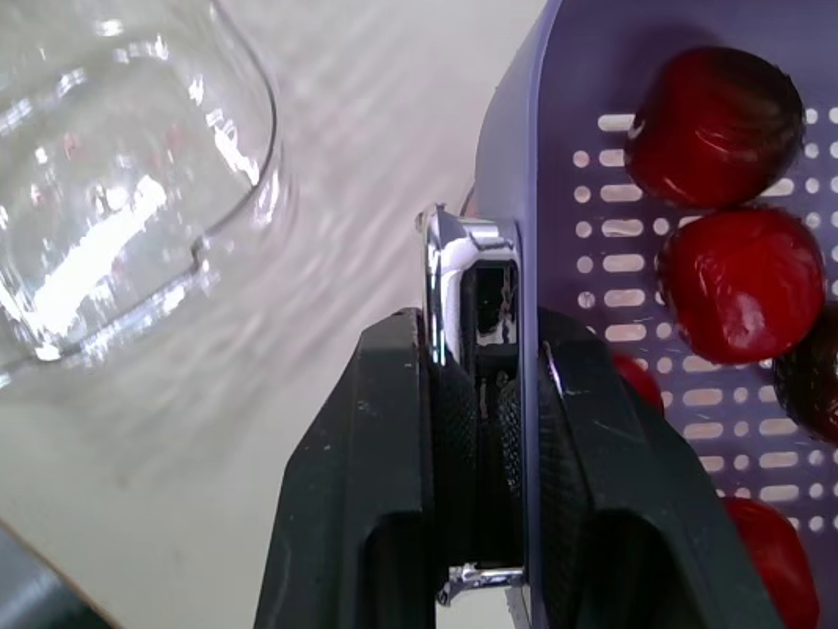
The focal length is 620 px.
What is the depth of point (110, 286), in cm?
24.5
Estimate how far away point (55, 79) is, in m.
0.259
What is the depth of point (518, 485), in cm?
7.0
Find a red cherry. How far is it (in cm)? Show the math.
Location: (717, 126)
Edge pixels: (681, 204), (755, 57)
Size in pixels = √((755 − 681)² + (204 − 57)²) = 165 px
Actual size ≈ 3.0 cm
Depth = focal length × actual size ÷ size in pixels = 620 × 3.0 ÷ 165 = 11.3 cm
